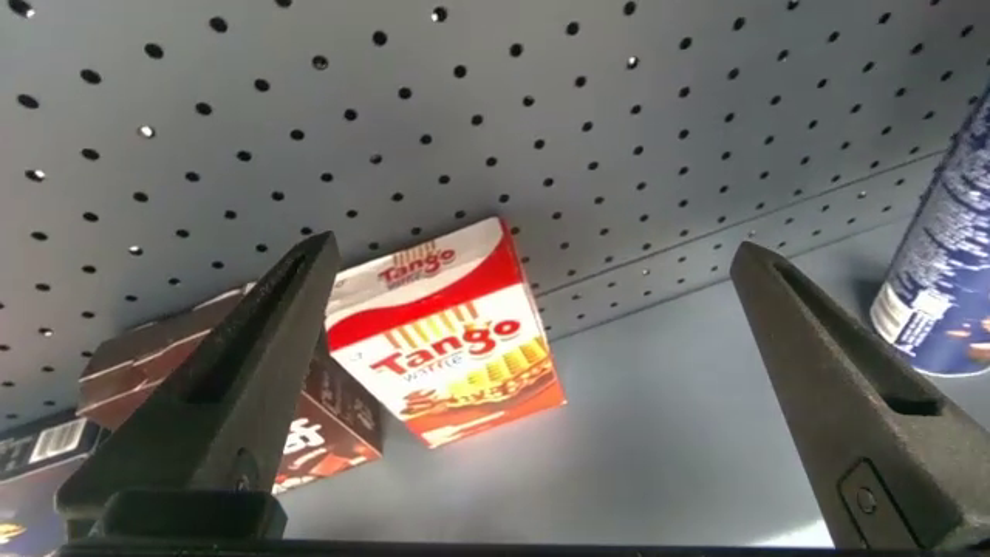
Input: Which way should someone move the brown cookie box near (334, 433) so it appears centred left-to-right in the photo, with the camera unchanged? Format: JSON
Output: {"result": "right"}
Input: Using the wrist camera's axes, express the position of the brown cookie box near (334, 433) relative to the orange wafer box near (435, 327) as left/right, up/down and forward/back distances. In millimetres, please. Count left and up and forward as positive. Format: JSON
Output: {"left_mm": 70, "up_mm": -72, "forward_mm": 67}
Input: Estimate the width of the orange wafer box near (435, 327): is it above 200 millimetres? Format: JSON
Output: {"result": false}
